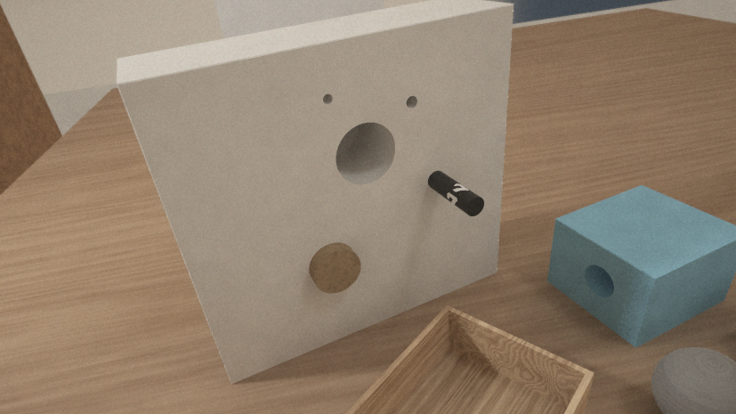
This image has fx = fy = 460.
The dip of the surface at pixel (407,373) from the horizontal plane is 90°.
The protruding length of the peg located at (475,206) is 0.04 m.
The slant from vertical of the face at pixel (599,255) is 0°.
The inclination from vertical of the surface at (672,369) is 40°.
